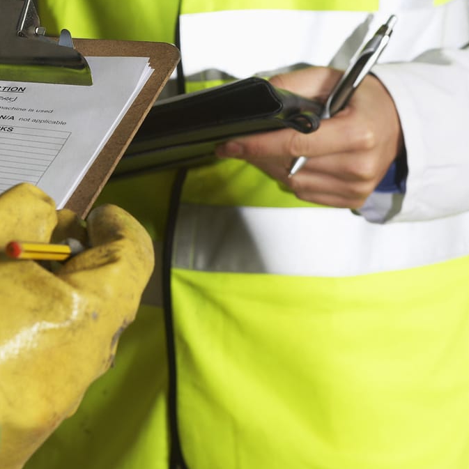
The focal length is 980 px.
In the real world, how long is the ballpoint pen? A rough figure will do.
158 millimeters.
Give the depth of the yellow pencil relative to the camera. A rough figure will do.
581 millimeters.
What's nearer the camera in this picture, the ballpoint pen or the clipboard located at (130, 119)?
The clipboard.
